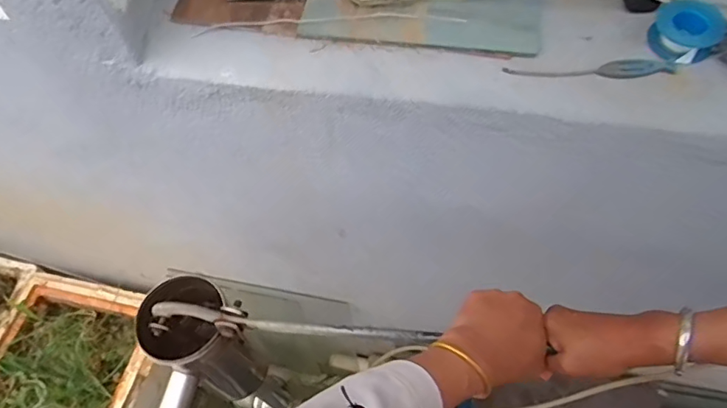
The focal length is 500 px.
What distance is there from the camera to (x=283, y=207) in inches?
26.05

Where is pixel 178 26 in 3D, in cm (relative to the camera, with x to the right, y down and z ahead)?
(-18.5, -17.9, 49.9)

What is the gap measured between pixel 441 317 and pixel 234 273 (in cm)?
37.2

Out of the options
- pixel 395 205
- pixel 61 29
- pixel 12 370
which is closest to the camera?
pixel 61 29

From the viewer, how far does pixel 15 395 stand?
0.92 meters

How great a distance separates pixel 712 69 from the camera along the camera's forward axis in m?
0.40

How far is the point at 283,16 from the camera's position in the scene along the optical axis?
1.636 ft

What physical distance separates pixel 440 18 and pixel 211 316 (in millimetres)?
350

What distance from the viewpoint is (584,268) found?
597mm

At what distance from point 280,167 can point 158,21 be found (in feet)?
0.64

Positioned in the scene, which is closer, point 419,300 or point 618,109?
point 618,109

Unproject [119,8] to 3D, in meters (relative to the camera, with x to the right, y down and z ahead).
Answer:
(-0.217, -0.174, 0.442)

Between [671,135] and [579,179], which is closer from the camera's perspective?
[671,135]

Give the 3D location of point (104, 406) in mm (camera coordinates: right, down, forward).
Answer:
(-480, 376, 920)

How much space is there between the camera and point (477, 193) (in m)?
0.54

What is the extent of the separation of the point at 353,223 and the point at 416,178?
0.13 m

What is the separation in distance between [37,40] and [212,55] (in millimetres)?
163

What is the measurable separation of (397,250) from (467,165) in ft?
0.65

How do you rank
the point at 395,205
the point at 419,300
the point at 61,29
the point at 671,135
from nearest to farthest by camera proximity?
the point at 671,135 → the point at 61,29 → the point at 395,205 → the point at 419,300

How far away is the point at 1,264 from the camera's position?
1.08 metres

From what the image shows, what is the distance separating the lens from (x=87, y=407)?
91.7 centimetres

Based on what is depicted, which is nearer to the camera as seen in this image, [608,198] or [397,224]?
[608,198]

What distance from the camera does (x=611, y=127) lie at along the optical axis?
405 mm
